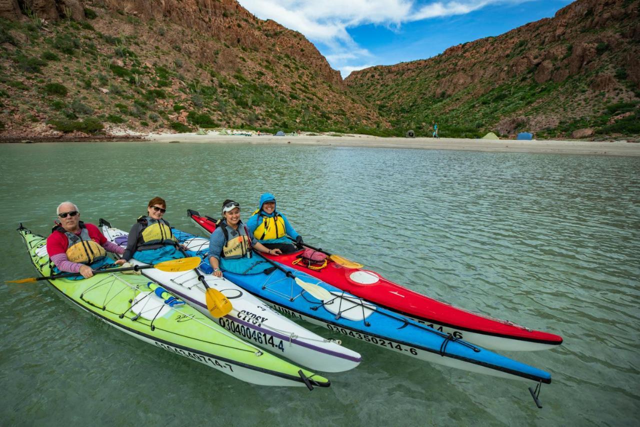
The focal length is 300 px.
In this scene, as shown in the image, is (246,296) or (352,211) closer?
(246,296)

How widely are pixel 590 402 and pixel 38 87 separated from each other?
56178 millimetres

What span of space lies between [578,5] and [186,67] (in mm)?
78835

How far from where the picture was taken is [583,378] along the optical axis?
397 centimetres

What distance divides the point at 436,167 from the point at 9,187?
2542 cm

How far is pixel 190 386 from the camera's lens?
3.85m

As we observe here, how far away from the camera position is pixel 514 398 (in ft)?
12.2

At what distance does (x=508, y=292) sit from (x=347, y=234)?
441 cm

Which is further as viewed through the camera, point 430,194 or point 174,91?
point 174,91

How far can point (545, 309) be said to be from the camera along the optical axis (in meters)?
5.50

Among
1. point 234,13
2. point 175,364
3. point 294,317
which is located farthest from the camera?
point 234,13

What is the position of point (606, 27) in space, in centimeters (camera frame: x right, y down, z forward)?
(5021, -3267, 5284)

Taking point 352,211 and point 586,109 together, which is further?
point 586,109

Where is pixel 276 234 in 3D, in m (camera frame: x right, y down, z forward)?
(-0.95, 0.47, 6.62)

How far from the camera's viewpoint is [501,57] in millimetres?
75188

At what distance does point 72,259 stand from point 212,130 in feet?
150

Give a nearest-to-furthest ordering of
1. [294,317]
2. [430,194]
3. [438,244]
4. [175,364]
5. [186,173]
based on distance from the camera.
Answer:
1. [175,364]
2. [294,317]
3. [438,244]
4. [430,194]
5. [186,173]

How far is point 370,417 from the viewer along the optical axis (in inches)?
136

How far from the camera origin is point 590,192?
47.3 feet

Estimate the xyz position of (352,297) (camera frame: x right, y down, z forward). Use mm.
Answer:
(536, 1393, 5012)

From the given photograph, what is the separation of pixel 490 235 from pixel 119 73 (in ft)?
190

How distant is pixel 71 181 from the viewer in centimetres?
1592

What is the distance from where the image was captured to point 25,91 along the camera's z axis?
37781 millimetres
